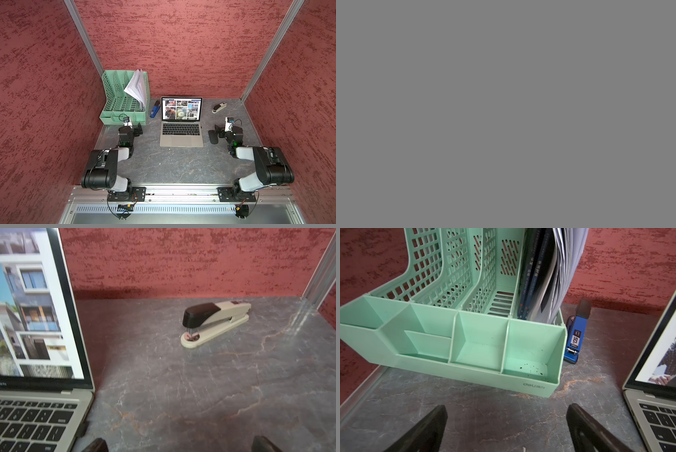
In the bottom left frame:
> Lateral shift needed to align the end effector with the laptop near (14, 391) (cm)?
Approximately 24.1 cm left.
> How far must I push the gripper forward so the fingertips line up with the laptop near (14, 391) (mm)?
118 mm ahead.
